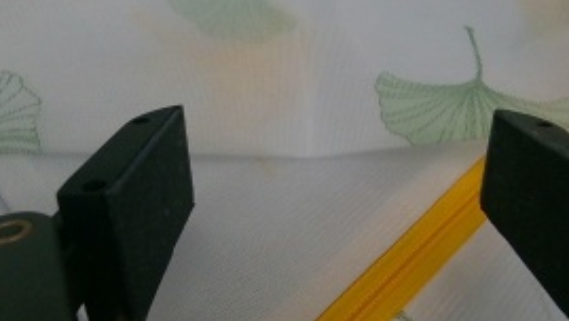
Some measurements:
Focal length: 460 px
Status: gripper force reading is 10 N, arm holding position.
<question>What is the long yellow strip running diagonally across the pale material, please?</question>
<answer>A yellow zipper</answer>
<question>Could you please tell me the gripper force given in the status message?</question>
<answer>10 N</answer>
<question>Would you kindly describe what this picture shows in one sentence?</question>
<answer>Two dark gripper fingers are held open over a whitish, leaf-patterned fabric item with a yellow zipper.</answer>
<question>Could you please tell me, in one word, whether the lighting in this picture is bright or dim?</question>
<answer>Dim</answer>
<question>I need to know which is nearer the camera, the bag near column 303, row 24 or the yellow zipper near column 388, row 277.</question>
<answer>the yellow zipper</answer>
